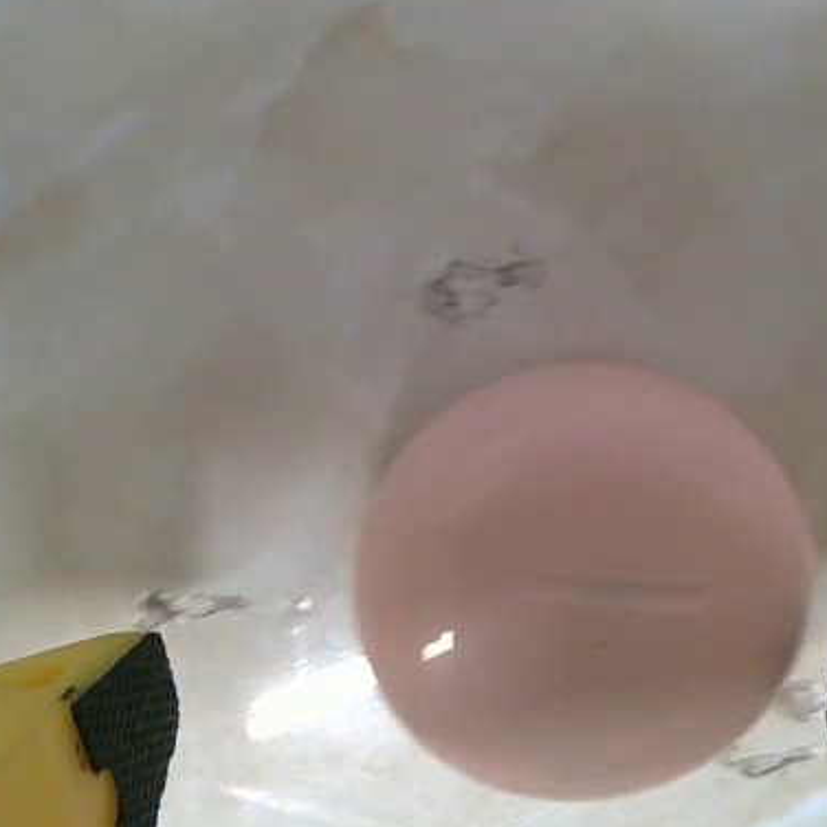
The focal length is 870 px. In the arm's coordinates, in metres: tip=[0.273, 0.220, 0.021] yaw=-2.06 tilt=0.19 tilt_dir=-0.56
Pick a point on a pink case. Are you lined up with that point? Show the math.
Pink case: at (583, 570)
Going straight down, the gripper lands at: (507, 659)
Error right in the image ≈ 0.008 m
Error up in the image ≈ 0.010 m
Image right, in the arm's axes = (cos(yaw), sin(yaw)) = (cos(-2.06), sin(-2.06)) = (-0.470, -0.883)
Image up, in the arm's axes = (-sin(yaw), cos(yaw)) = (0.883, -0.470)
Move = error right × image right + error up × image up = 0.008 × (-0.470, -0.883) + 0.010 × (0.883, -0.470) = (0.005, -0.012) m
Target = tip + move = (0.273, 0.220) + (0.005, -0.012) = (0.278, 0.208) m
Length of the move = √(0.005² + (-0.012)²) = 0.013 m
Lined up (within 0.02 m)? 0.013 < 0.02, so yes
